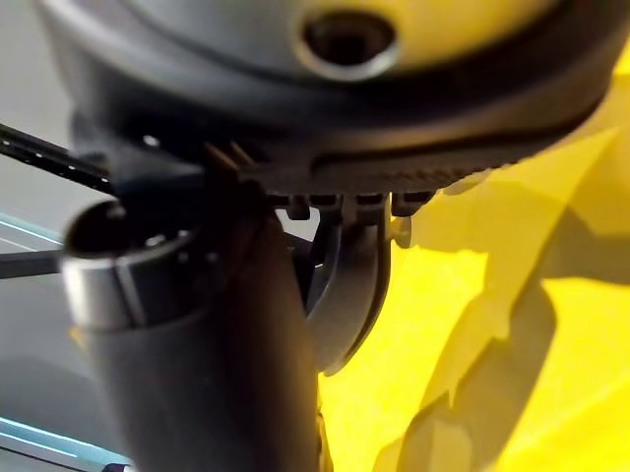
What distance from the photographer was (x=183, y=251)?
4.6 centimetres

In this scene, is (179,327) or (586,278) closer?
(179,327)

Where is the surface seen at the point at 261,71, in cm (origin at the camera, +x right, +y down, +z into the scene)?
(-1.0, -2.8, 4.9)

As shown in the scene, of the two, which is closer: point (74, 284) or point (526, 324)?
point (74, 284)

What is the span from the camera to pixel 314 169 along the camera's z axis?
67 millimetres

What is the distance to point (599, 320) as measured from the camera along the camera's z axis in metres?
0.067

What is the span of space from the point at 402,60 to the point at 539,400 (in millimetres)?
79

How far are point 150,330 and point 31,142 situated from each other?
617mm

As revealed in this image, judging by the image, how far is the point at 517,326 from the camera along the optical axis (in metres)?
0.077

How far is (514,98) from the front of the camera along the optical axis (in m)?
0.053

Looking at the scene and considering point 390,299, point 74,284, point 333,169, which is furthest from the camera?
point 390,299

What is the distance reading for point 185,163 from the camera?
0.060 meters

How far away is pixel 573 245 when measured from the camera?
7.3 cm

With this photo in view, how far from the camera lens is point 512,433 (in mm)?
70

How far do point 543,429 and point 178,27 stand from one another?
0.344 feet

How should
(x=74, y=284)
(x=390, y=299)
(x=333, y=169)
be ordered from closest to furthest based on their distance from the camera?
(x=74, y=284) < (x=333, y=169) < (x=390, y=299)

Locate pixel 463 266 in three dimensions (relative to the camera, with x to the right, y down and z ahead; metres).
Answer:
(0.044, 0.008, 0.093)

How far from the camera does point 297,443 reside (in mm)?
70

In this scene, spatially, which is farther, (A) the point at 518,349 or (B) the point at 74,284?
(A) the point at 518,349

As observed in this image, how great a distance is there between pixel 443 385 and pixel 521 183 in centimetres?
6.3

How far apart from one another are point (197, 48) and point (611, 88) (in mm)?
127

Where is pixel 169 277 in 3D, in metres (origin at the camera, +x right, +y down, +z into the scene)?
(-0.023, 0.006, 0.045)

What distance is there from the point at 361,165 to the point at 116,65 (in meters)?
0.048
